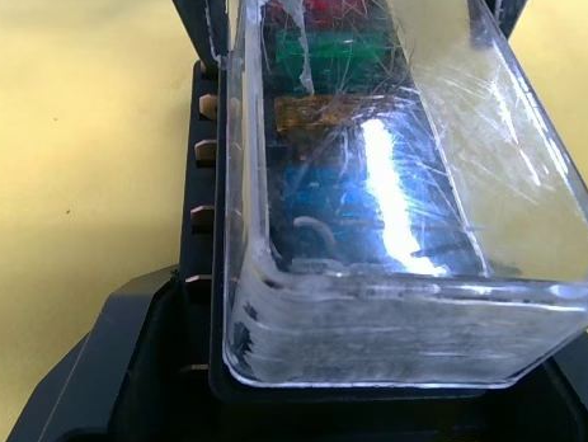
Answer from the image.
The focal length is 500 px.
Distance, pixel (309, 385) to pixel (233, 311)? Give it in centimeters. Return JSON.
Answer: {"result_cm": 1.6}
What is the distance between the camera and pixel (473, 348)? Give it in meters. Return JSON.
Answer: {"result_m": 0.061}
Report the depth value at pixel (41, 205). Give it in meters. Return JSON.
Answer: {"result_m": 0.109}
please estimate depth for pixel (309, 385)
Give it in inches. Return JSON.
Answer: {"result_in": 2.6}
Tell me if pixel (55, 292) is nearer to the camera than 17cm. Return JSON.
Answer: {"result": true}
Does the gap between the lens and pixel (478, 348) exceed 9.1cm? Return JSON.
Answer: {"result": false}
